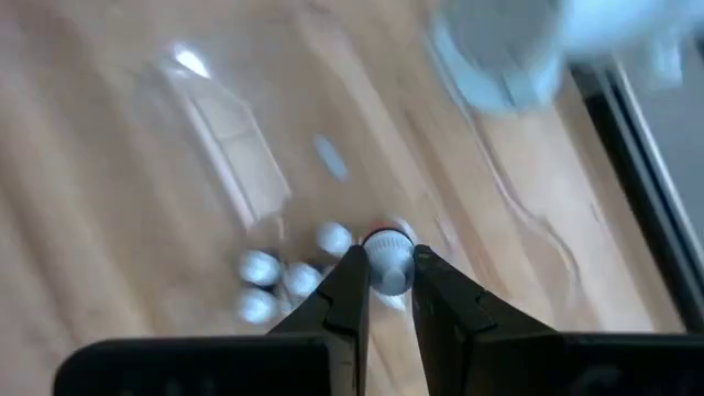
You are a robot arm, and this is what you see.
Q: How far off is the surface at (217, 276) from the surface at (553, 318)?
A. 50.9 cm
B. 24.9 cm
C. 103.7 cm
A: B.
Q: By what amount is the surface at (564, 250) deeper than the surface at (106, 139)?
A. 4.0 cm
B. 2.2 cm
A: A.
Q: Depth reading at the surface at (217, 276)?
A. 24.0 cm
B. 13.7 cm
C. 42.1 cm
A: A.
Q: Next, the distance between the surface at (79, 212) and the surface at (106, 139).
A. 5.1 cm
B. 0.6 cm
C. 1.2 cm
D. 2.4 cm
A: A.
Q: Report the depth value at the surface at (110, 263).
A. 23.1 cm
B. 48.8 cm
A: A.
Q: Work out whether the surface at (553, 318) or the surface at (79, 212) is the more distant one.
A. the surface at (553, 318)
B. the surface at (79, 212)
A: A.
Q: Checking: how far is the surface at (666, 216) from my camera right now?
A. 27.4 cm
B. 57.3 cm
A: A.
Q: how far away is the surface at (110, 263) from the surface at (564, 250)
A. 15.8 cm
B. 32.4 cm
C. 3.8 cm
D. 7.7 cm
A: B.
